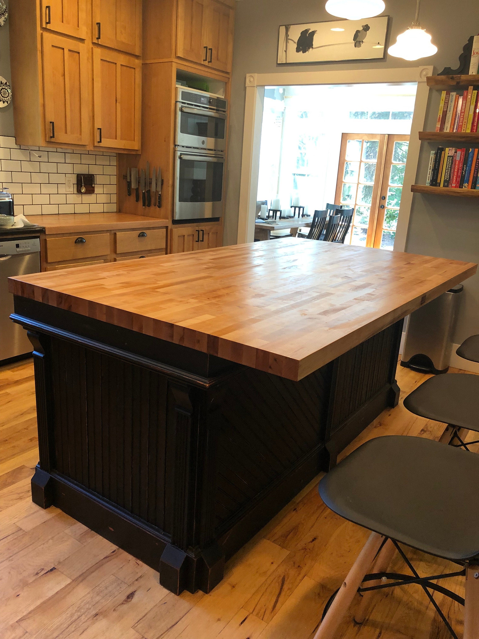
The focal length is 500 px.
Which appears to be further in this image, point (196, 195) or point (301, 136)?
point (301, 136)

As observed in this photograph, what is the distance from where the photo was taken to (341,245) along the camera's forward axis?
124 inches

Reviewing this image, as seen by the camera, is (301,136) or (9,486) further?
(301,136)

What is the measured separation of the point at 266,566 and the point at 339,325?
915 mm

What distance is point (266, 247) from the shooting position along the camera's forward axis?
9.21ft

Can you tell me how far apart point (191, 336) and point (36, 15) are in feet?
9.99

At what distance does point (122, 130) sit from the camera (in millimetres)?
4047

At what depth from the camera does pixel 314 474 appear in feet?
7.43

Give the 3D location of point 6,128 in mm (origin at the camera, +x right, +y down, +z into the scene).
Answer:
(-1639, -1339, 3535)

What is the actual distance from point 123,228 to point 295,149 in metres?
5.94

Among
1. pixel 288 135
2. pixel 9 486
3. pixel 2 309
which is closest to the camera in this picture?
pixel 9 486

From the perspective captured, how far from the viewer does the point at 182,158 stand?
416 cm

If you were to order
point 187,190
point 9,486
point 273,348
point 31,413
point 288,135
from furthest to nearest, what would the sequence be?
point 288,135
point 187,190
point 31,413
point 9,486
point 273,348

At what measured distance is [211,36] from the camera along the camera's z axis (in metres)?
4.16

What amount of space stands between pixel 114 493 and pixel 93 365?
46cm

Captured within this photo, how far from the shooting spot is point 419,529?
101cm

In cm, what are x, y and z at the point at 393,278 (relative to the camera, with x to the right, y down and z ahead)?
(64, -17, 211)

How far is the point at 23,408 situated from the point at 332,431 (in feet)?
5.43

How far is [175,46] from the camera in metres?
3.90

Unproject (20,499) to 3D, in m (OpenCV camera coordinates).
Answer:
(-0.87, 0.71, 2.00)

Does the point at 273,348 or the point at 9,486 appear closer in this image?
the point at 273,348

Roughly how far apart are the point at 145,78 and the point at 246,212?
1.39 m

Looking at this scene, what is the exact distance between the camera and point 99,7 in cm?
363
